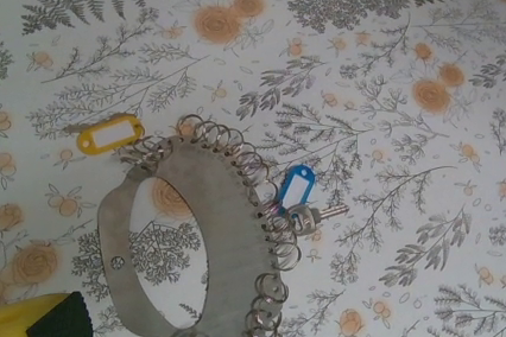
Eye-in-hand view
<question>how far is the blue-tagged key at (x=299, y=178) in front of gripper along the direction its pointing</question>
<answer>26.2 centimeters.</answer>
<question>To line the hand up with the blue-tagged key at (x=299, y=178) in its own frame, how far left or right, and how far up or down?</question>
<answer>It's 0.8 centimeters left and 12.1 centimeters down in the gripper's frame.</answer>
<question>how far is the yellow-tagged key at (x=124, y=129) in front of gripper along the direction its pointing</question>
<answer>26.4 centimeters.</answer>
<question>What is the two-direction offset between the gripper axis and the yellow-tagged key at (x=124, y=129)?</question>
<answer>It's 14.7 centimeters left and 7.9 centimeters down.</answer>
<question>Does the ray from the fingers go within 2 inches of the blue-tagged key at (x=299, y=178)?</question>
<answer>nope</answer>
